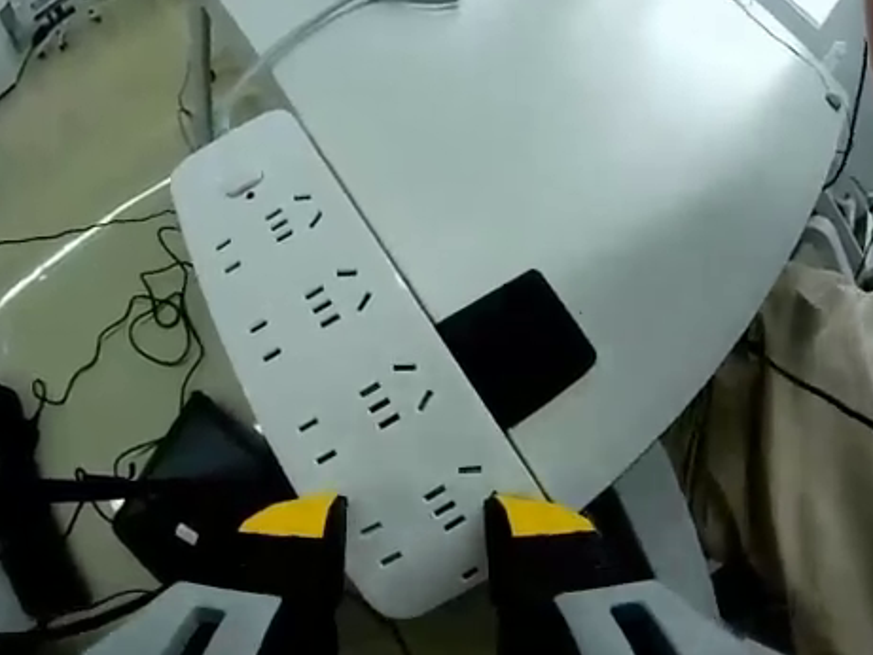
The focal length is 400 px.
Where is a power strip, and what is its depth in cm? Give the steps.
Position in the image: (336, 362)
Endpoints: (257, 419), (424, 311)
Apparent size = sqrt((424 - 257)**2 + (419 - 311)**2) = 199 px
Actual size ~ 7.2 cm
Depth = focal length * actual size / apparent size = 400 * 7.2 / 199 = 14.5 cm
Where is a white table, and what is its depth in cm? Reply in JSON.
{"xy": [610, 106], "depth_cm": 22.3}
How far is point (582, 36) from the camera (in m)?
0.26
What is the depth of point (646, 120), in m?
0.22
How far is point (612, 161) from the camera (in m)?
0.20
